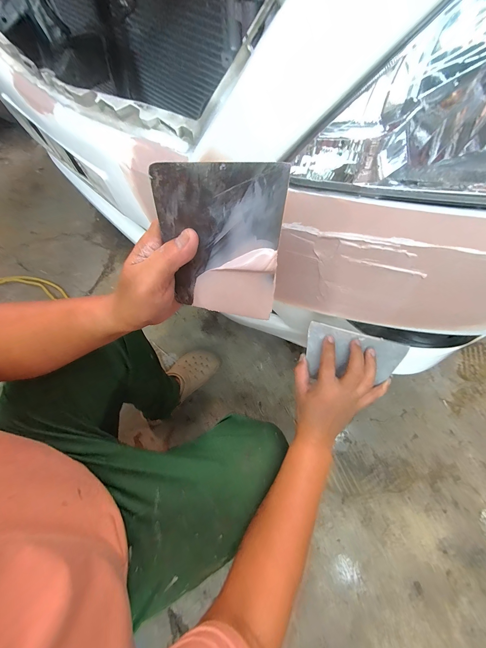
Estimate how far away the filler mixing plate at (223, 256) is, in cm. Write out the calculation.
Opposite edges: (220, 162), (221, 313)
Physical size ≈ 12.8 cm
Apparent size = √((221 − 220)² + (313 − 162)²) = 151 px
Focal length ≈ 260 px
Depth = focal length × physical size / apparent size = 260 × 12.8 / 151 = 22.0 cm
